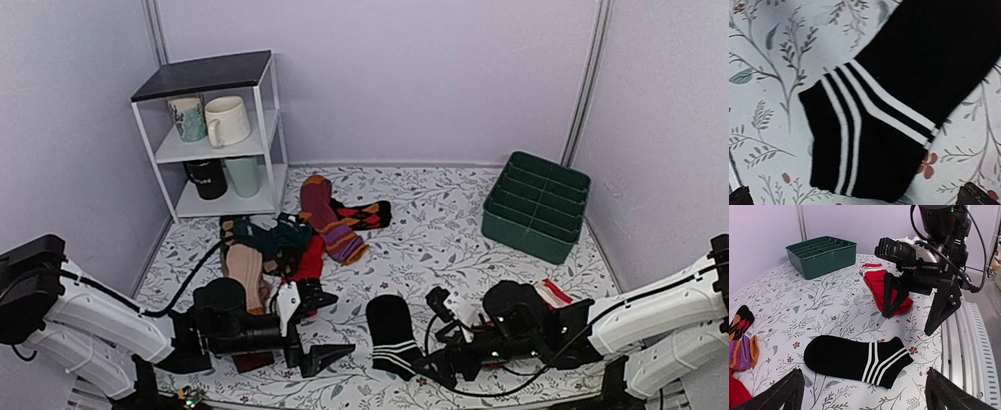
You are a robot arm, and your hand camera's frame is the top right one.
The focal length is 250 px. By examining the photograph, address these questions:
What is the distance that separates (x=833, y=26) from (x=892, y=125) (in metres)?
0.10

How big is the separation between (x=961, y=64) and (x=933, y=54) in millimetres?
20

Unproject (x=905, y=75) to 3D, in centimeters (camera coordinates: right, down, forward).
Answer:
(2.7, -1.7, 16.5)

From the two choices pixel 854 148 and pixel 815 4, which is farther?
pixel 815 4

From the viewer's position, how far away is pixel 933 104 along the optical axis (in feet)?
0.51

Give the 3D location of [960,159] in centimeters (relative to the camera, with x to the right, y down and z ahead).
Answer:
(5.8, 3.6, 14.5)

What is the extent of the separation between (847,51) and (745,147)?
0.11m

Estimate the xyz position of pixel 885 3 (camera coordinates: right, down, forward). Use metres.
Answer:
(0.017, -0.080, 0.194)

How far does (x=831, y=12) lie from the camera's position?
206 mm

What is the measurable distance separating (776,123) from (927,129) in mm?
111

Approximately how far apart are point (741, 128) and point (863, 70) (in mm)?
112

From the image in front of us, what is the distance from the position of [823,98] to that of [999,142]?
0.394 feet

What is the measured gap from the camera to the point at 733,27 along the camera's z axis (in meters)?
0.24

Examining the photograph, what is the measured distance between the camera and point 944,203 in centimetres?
14.0

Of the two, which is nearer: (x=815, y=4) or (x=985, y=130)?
(x=985, y=130)

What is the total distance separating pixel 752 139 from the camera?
0.19 meters

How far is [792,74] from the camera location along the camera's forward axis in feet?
0.64

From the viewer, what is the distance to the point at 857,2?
20.2 centimetres

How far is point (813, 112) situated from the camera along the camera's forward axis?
0.17 m

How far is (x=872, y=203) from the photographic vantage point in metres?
0.15

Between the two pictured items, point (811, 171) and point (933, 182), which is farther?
point (811, 171)

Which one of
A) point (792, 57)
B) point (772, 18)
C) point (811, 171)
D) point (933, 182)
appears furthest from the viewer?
point (772, 18)

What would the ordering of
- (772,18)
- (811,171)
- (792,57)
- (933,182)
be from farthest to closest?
(772,18)
(792,57)
(811,171)
(933,182)
